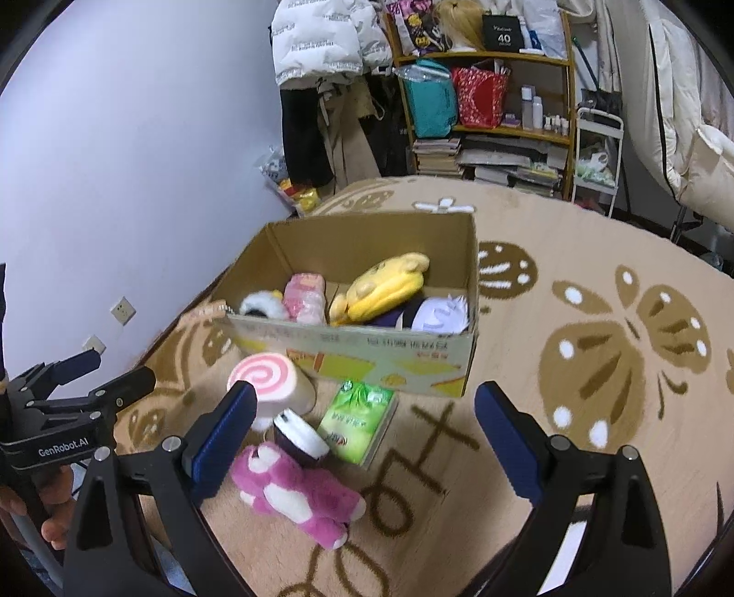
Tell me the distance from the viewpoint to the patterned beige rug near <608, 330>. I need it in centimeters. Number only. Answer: 24.2
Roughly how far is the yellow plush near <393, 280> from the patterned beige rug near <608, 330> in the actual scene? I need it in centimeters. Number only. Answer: 26.6
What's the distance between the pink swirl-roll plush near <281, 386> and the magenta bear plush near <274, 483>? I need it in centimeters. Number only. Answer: 8.8
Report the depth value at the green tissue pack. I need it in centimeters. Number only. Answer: 22.6
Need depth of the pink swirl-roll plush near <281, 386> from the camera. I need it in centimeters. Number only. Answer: 23.8
